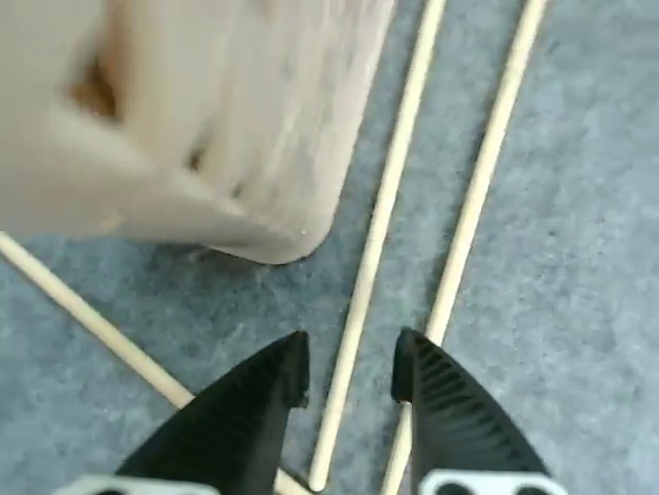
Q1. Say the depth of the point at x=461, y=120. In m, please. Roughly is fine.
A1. approximately 0.17 metres

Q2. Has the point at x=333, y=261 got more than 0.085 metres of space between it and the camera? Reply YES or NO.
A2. YES

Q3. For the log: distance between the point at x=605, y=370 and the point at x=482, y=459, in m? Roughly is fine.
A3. approximately 0.12 metres

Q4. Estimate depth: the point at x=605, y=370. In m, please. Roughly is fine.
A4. approximately 0.17 metres

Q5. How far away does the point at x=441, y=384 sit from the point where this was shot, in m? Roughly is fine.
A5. approximately 0.11 metres

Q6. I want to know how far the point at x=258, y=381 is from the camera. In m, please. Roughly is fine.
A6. approximately 0.11 metres

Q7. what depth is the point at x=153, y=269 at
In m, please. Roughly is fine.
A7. approximately 0.18 metres

